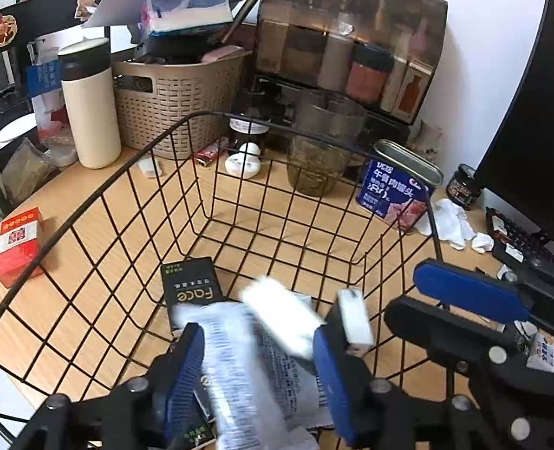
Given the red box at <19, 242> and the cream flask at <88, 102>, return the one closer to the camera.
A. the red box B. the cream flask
A. the red box

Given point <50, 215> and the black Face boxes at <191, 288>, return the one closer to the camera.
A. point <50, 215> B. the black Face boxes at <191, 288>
B. the black Face boxes at <191, 288>

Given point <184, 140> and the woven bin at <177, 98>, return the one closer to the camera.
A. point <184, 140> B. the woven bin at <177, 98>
B. the woven bin at <177, 98>

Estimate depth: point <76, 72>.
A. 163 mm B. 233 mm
B. 233 mm

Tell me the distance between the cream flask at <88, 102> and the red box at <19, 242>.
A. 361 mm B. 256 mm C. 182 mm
C. 182 mm

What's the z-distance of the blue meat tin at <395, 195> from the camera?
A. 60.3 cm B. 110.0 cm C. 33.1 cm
C. 33.1 cm

